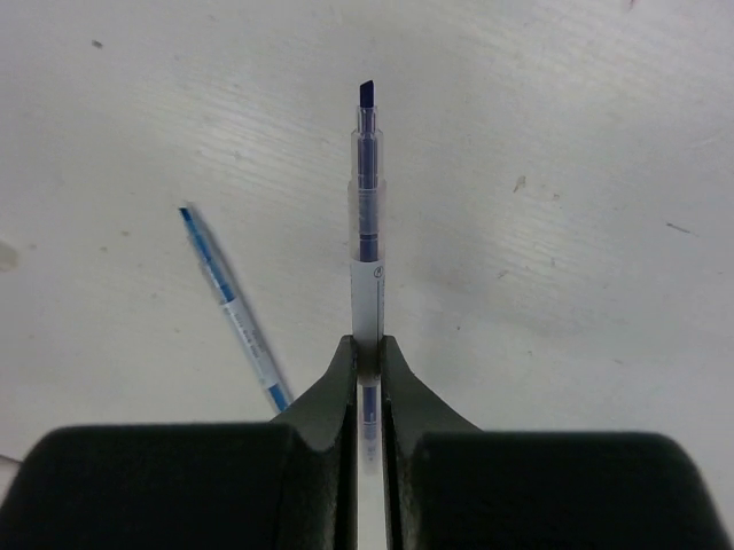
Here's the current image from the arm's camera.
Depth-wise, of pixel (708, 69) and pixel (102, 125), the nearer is pixel (708, 69).
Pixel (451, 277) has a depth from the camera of 19.1 centimeters.
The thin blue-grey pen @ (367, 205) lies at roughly 11.5 centimeters from the camera.
